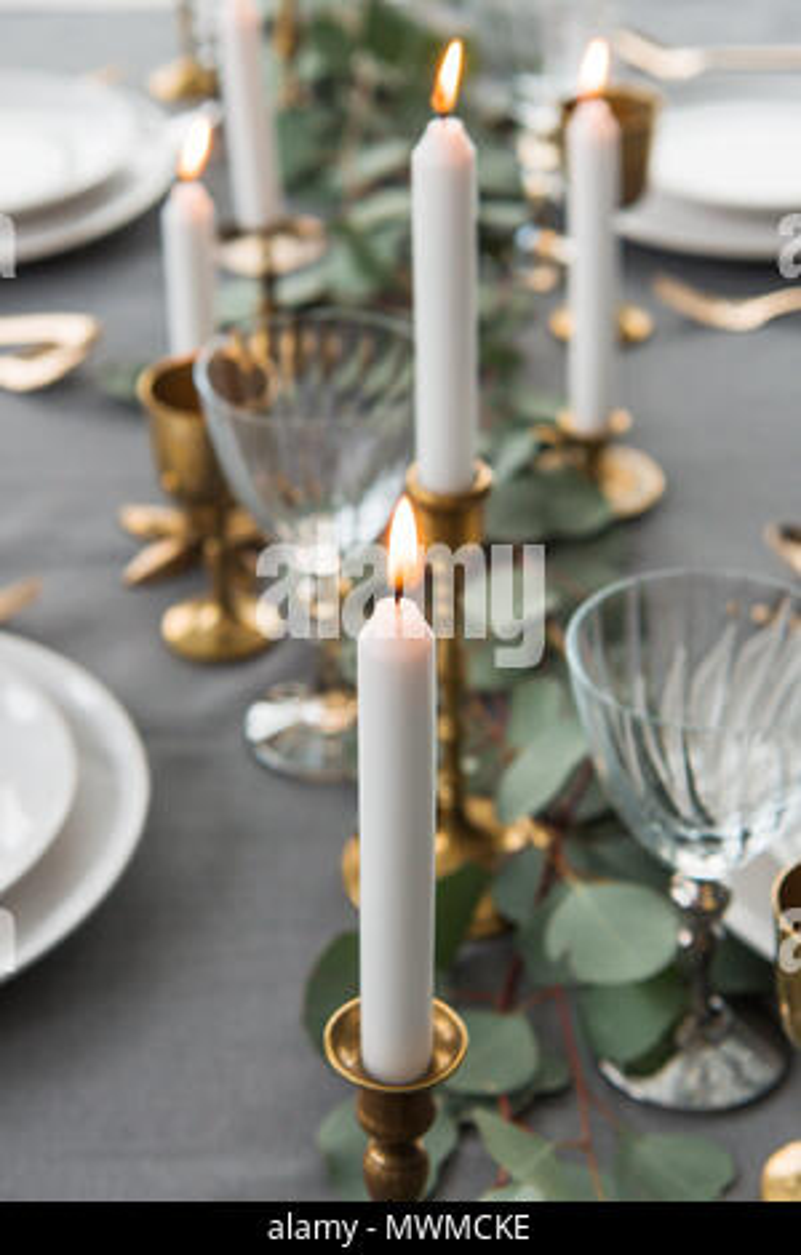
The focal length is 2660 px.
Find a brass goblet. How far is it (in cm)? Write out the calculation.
Position in the image: (212, 516)
Opposite edges: (164, 359), (230, 660)
Size in pixels = √((230 - 164)² + (660 - 359)²) = 308 px
Real size ≈ 12.1 cm
Depth = focal length · real size / size in pixels = 2660 · 12.1 / 308 = 104.5 cm
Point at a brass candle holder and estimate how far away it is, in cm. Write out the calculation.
Position in the image: (455, 805)
Opposite edges: (449, 495), (471, 933)
Size in pixels = √((471 - 449)² + (933 - 495)²) = 439 px
Real size ≈ 15.3 cm
Depth = focal length · real size / size in pixels = 2660 · 15.3 / 439 = 92.7 cm
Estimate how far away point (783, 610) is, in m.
0.894
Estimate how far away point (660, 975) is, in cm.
87.0
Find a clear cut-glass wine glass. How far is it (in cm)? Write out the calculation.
Position in the image: (313, 487)
Opposite edges: (308, 775), (319, 311)
Size in pixels = √((319 - 308)² + (775 - 311)²) = 464 px
Real size ≈ 17.4 cm
Depth = focal length · real size / size in pixels = 2660 · 17.4 / 464 = 99.7 cm
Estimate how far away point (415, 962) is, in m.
0.730
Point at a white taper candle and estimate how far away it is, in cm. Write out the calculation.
Position in the image: (396, 834)
Opposite edges: (396, 599), (396, 1080)
Size in pixels = 1080 - 599 = 481 px
Real size ≈ 12.9 cm
Depth = focal length · real size / size in pixels = 2660 · 12.9 / 481 = 71.3 cm
